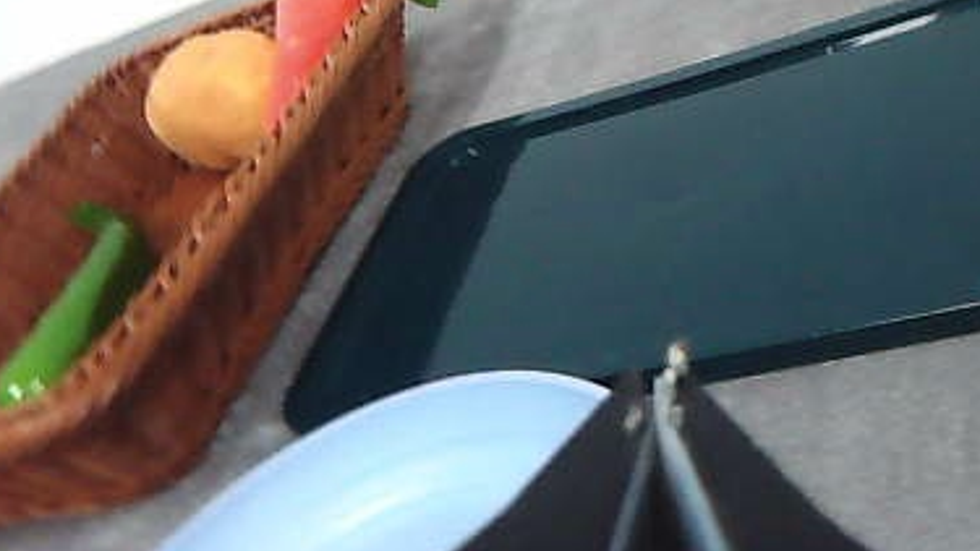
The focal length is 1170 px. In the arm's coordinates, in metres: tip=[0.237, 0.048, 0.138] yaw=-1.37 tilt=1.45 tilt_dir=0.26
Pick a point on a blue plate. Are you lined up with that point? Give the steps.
Blue plate: pixel (361, 505)
Going straight down, the gripper lands: below the image
Error right in the image ≈ -0.139 m
Error up in the image ≈ 0.151 m
Image right, in the arm's axes = (cos(yaw), sin(yaw)) = (cos(-1.37), sin(-1.37)) = (0.199, -0.980)
Image up, in the arm's axes = (-sin(yaw), cos(yaw)) = (0.980, 0.199)
Move = error right · image right + error up · image up = -0.139 · (0.199, -0.980) + 0.151 · (0.980, 0.199) = (0.120, 0.166) m
New position = tip + move = (0.237, 0.048) + (0.120, 0.166) = (0.357, 0.214) m
Distance to move = √(0.120² + 0.166²) = 0.205 m
Lined up (within 0.02 m)? 0.205 ≥ 0.02, so no
